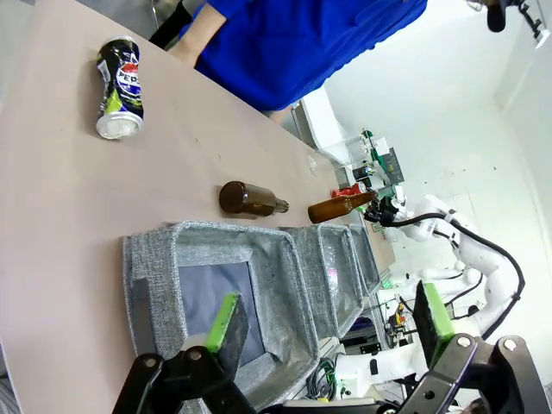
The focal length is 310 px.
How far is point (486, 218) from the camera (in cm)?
294.2
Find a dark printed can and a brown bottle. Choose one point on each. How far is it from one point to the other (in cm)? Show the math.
Dark printed can: pixel (122, 109), depth ≈ 30.0 cm
Brown bottle: pixel (238, 197), depth ≈ 49.0 cm
Gap across the image ≈ 14.0 cm
Depth gap = 49.0 - 30.0 = 19.0 cm
Straight-line distance = √(gap across the image² + depth gap²) = √(14.0² + 19.0²) = 23.6 cm
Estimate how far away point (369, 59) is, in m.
2.300
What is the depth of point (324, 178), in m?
1.122
